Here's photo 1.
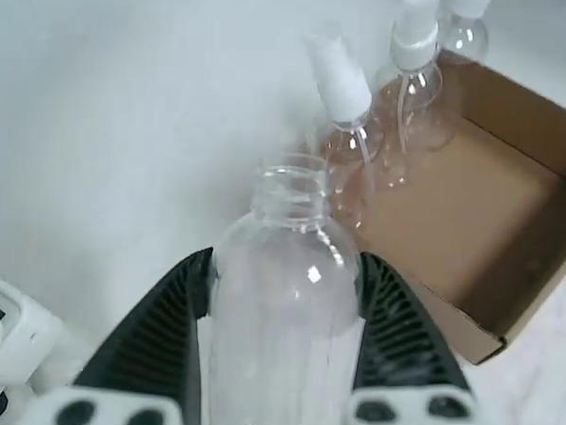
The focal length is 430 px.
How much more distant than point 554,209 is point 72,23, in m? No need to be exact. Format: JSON {"answer_m": 0.17}
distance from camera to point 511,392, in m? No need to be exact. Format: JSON {"answer_m": 0.30}
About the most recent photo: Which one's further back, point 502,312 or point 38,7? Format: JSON {"answer": "point 38,7"}
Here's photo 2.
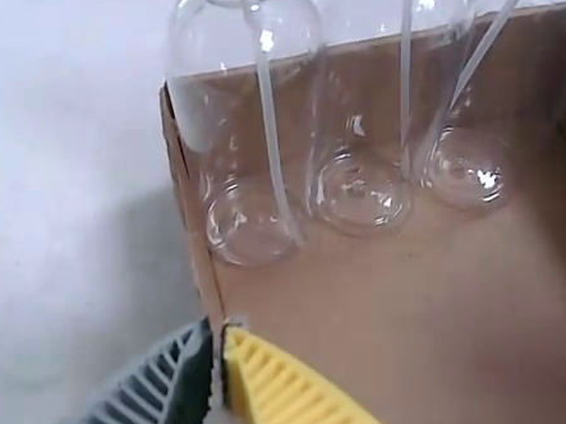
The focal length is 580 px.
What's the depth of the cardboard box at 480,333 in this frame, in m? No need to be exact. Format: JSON {"answer_m": 0.17}
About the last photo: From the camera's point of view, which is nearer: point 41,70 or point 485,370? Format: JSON {"answer": "point 485,370"}
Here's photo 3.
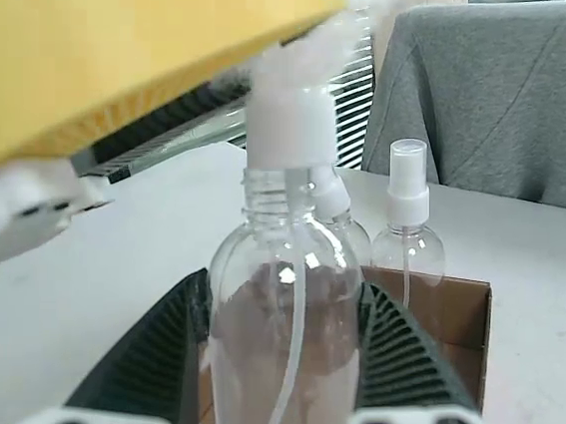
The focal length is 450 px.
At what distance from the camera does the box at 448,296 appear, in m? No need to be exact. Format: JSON {"answer_m": 0.30}
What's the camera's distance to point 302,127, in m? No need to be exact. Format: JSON {"answer_m": 0.11}
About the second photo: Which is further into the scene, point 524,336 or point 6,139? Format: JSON {"answer": "point 6,139"}
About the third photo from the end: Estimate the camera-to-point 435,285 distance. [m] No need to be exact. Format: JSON {"answer_m": 0.35}
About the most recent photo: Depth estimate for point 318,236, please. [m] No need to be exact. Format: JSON {"answer_m": 0.12}
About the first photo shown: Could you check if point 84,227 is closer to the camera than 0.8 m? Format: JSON {"answer": true}
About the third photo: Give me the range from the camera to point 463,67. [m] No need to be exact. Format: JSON {"answer_m": 0.44}
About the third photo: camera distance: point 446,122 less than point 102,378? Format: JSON {"answer": false}
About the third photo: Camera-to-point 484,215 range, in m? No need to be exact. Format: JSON {"answer_m": 0.46}
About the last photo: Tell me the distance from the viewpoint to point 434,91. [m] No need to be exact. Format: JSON {"answer_m": 0.47}
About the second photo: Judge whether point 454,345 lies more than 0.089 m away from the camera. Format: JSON {"answer": true}
